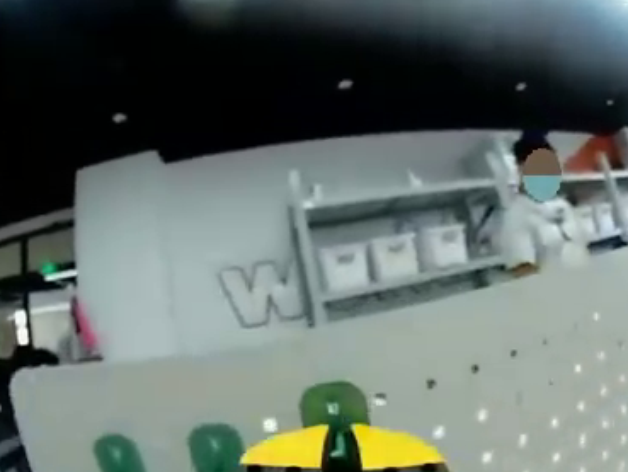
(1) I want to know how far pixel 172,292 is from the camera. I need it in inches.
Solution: Depth: 99.0 in.
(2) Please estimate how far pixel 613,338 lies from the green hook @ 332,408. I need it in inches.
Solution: Roughly 8.0 in in a straight line.
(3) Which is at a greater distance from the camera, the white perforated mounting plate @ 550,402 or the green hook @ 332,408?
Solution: The white perforated mounting plate.
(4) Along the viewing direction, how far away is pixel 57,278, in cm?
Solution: 289.0 cm, roughly.
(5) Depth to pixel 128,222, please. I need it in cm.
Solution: Around 247.0 cm.
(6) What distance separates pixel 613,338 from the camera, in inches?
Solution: About 6.9 in from the camera.
